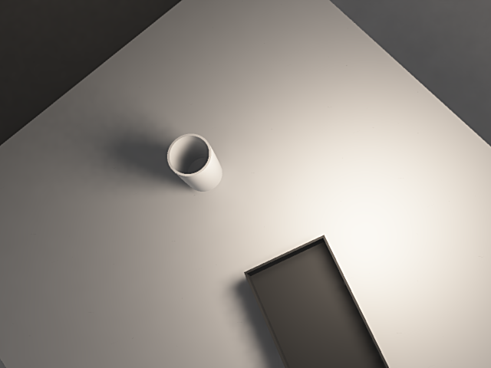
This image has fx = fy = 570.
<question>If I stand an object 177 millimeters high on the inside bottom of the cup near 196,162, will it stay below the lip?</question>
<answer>no</answer>
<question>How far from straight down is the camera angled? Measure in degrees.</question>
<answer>19</answer>
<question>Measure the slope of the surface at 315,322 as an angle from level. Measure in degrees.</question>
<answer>0</answer>
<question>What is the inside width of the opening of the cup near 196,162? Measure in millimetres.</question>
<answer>79</answer>
